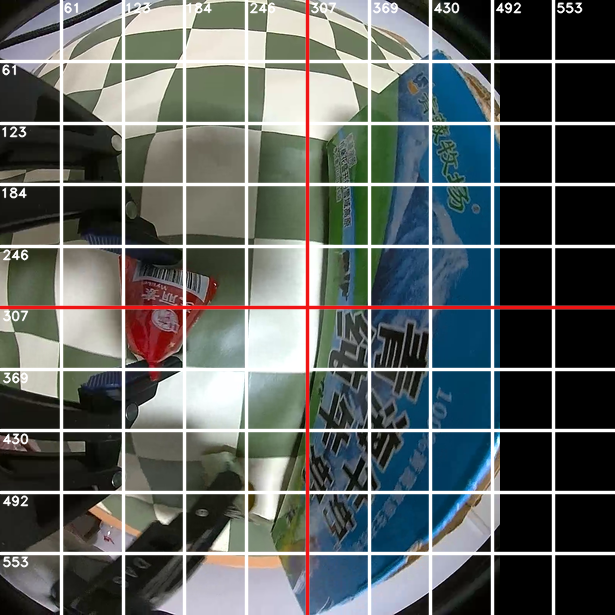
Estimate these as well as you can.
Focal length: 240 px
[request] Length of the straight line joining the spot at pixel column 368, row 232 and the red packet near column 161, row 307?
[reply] 3.8 inches.
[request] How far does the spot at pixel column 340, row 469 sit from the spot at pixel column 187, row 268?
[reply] 5.3 inches.
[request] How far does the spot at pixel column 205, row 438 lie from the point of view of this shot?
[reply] 5.3 inches.
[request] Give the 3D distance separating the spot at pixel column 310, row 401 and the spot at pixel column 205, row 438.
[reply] 2.8 inches.
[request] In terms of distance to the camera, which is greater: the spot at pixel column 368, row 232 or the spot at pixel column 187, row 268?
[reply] The spot at pixel column 187, row 268.
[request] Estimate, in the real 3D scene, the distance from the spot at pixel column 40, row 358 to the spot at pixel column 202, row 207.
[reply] 6.5 inches.
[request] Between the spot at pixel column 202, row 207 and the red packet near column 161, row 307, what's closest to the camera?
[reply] The red packet near column 161, row 307.
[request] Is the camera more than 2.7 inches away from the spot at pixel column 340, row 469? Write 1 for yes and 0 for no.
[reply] 1
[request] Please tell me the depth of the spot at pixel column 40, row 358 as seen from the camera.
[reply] 5.2 inches.
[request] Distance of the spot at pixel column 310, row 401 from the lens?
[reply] 5.2 inches.
